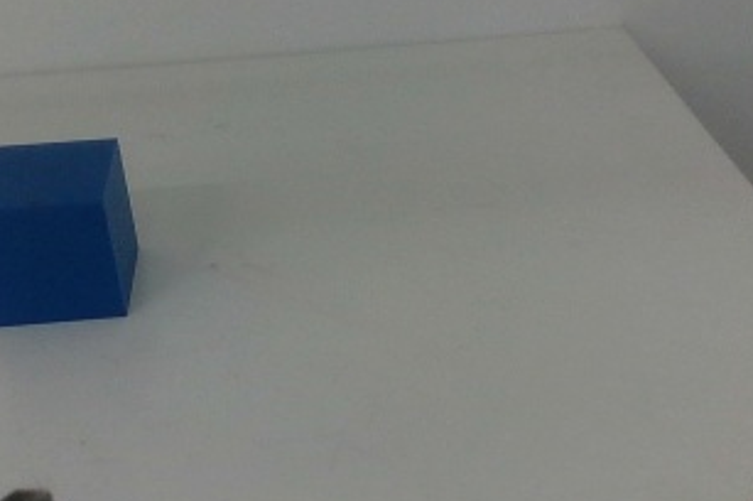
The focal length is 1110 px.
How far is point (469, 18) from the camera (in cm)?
63.0
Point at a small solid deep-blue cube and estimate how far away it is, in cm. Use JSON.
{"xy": [50, 232], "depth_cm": 39.2}
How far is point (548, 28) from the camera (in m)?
0.638
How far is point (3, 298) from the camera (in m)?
0.406
